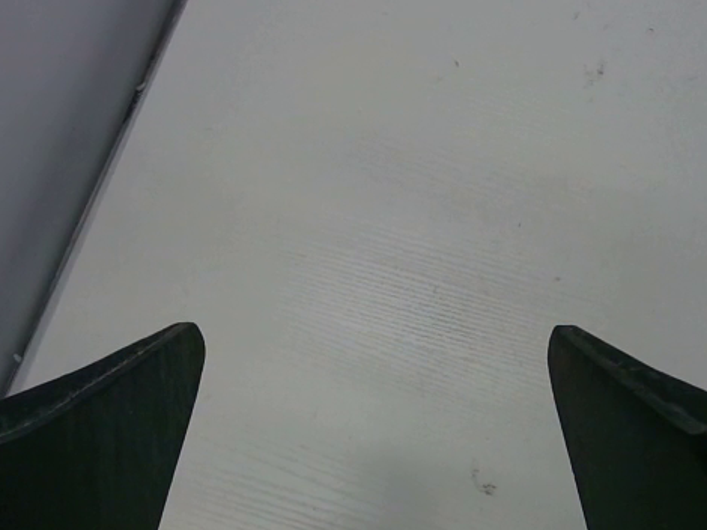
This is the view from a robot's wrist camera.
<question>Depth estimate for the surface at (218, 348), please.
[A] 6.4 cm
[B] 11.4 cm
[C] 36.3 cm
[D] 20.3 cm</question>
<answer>[C]</answer>
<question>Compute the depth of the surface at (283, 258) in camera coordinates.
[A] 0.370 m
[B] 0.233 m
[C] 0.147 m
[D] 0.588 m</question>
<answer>[A]</answer>
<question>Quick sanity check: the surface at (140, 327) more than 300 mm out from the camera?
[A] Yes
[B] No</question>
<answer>[A]</answer>
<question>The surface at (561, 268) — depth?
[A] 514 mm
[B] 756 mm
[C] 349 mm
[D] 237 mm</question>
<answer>[C]</answer>
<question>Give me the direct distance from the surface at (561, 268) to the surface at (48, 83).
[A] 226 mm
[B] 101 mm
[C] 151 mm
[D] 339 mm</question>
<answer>[D]</answer>
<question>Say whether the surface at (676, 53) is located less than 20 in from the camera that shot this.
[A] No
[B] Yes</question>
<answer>[B]</answer>
